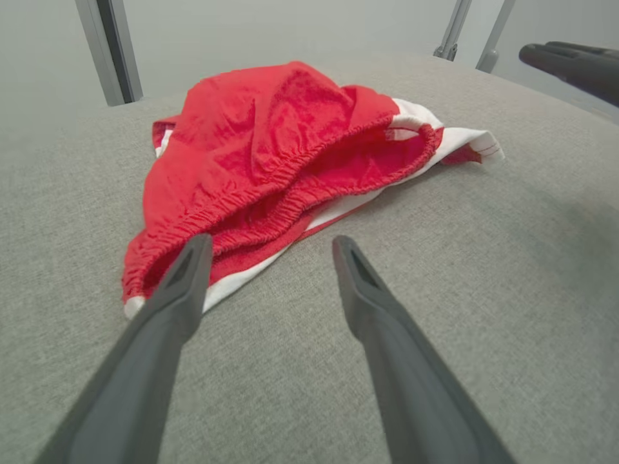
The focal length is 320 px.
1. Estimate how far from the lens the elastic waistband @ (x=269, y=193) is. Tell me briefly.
The elastic waistband @ (x=269, y=193) is at a depth of 0.169 m.
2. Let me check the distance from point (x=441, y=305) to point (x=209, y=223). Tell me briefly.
The distance separating point (x=441, y=305) and point (x=209, y=223) is roughly 0.128 m.
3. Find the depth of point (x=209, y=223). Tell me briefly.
Looking through the camera, point (x=209, y=223) is about 0.151 m away.
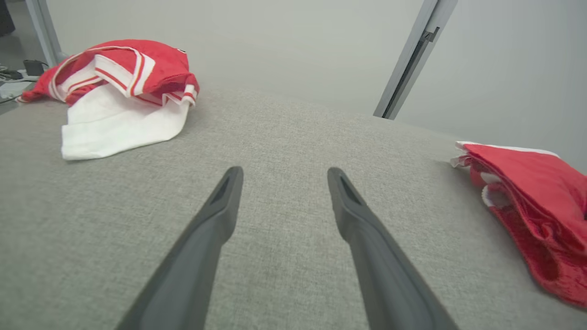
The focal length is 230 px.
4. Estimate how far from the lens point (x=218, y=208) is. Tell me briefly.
Point (x=218, y=208) is at a depth of 0.077 m.
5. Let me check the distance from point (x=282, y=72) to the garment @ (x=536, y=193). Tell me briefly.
The distance separating point (x=282, y=72) and the garment @ (x=536, y=193) is roughly 0.577 m.
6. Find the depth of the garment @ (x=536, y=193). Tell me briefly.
Looking through the camera, the garment @ (x=536, y=193) is about 0.180 m away.
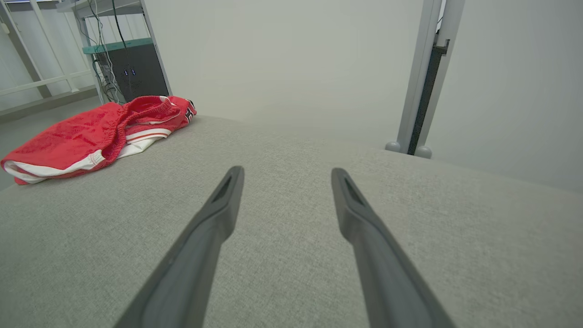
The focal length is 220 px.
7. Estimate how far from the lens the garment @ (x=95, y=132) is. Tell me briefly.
The garment @ (x=95, y=132) is at a depth of 0.404 m.
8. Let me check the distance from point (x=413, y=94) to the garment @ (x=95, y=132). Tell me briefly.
The distance separating point (x=413, y=94) and the garment @ (x=95, y=132) is roughly 0.690 m.
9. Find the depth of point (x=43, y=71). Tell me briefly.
Looking through the camera, point (x=43, y=71) is about 2.105 m away.
